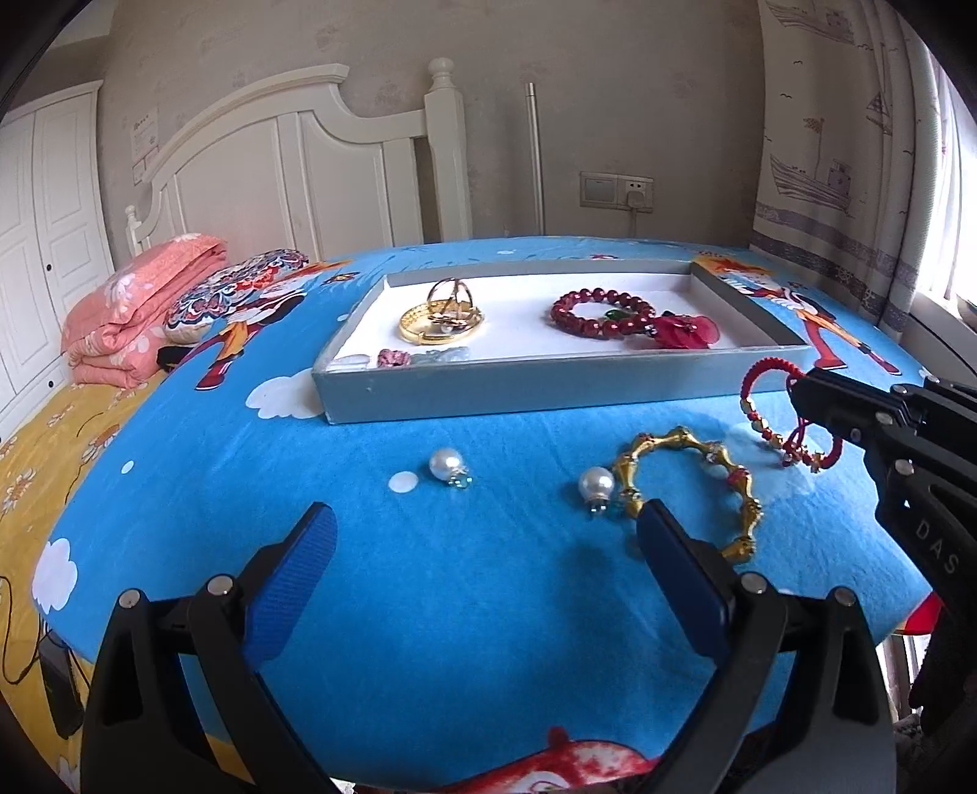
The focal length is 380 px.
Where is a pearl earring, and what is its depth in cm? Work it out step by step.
Location: (446, 464)
Edge pixels: (438, 449), (458, 488)
Span in pixels = √((458 − 438)² + (488 − 449)²) = 44 px
Real span ≈ 1.8 cm
Depth = focal length × real span / span in pixels = 380 × 1.8 / 44 = 15.5 cm
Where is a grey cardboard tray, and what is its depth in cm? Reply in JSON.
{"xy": [615, 378], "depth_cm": 17.7}
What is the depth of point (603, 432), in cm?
17.4
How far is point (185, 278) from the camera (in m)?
0.798
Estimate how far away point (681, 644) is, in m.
0.089
